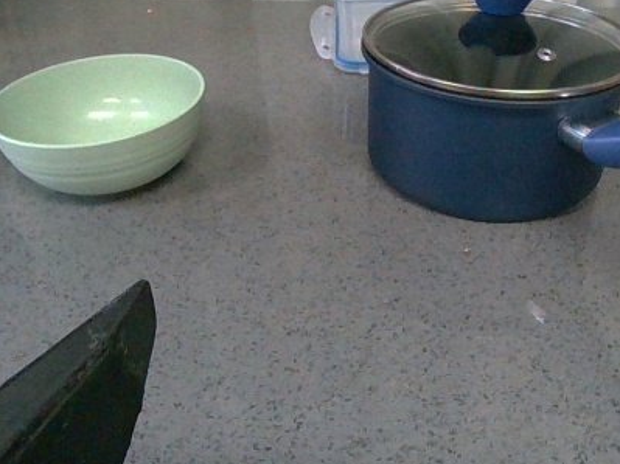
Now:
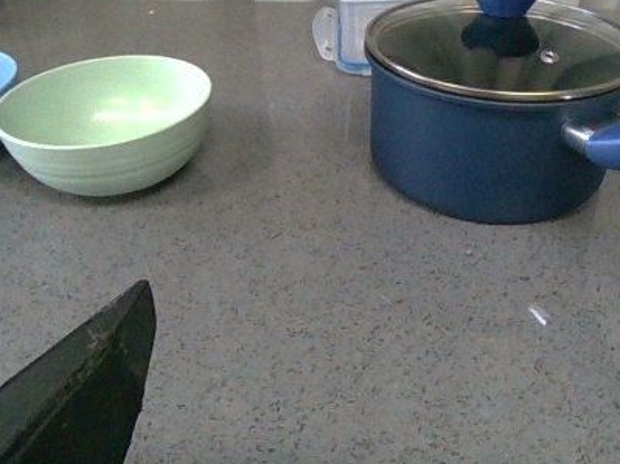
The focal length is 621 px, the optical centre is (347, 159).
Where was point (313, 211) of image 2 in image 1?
[310, 210]
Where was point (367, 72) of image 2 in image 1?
[364, 70]
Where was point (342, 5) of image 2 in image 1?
[340, 3]
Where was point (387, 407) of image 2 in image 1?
[384, 405]
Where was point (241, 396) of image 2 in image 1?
[238, 395]
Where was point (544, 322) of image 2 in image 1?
[542, 320]
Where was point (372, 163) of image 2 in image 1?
[369, 162]
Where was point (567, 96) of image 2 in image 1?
[565, 94]
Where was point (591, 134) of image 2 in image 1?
[588, 132]
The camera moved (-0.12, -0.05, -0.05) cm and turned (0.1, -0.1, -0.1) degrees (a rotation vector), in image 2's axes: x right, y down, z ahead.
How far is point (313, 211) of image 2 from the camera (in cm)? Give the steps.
Match in image 1: (310, 210)
Lens distortion: small
With the camera's turn undone = (310, 210) rotated by (-0.1, 0.1, 0.1) degrees = (311, 211)
Shift in x = 311 - 313 = -2 px, too small to triangulate
Estimated depth ~ 38.5 cm
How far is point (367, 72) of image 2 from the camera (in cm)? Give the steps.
Match in image 1: (364, 70)
Lens distortion: small
With the camera's turn undone = (364, 70) rotated by (-0.1, 0.1, 0.1) degrees = (365, 71)
Shift in x = 365 - 367 = -2 px, too small to triangulate
Estimated depth ~ 55.7 cm
